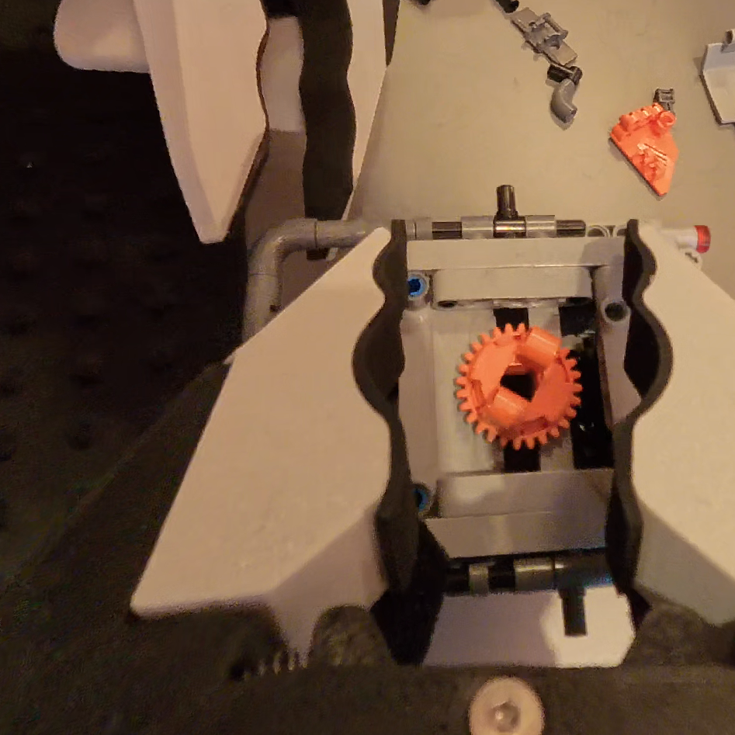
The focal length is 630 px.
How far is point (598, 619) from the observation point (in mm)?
220

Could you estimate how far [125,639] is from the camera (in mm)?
69

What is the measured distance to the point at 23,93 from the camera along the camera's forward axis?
0.281 m

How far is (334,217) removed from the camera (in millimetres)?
173

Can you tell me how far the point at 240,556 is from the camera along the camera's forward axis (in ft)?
0.240

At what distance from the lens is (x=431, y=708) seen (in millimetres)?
54

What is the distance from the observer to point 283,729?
0.056 metres

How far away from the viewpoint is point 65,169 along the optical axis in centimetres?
27.0

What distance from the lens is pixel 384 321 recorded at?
104 mm
